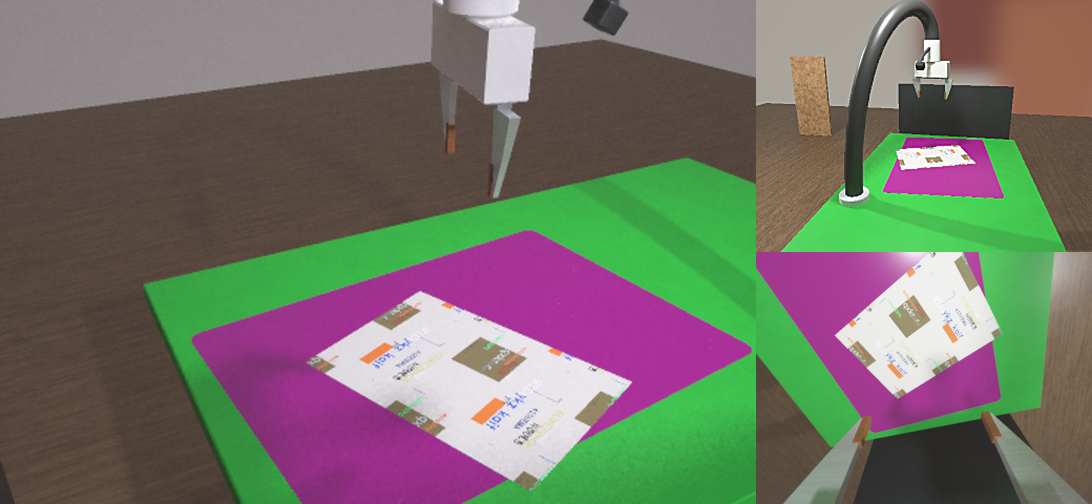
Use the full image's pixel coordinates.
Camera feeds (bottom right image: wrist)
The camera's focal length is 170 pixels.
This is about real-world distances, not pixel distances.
Straight-line distance, the point at (1004, 274) to the point at (1076, 452): 239.2 cm.
From the viewpoint of this photo, the point at (1086, 267) is 102.5 cm away.
Relative to the camera, the point at (1076, 452) is deeper than the point at (1004, 274) by 154.9 cm.
The depth at the point at (902, 261) is 30.5 cm.
The distance of the point at (977, 461) from the point at (945, 343) is about 47.7 cm.
As far as I can tell, the point at (977, 461) is 62.5 cm from the camera.
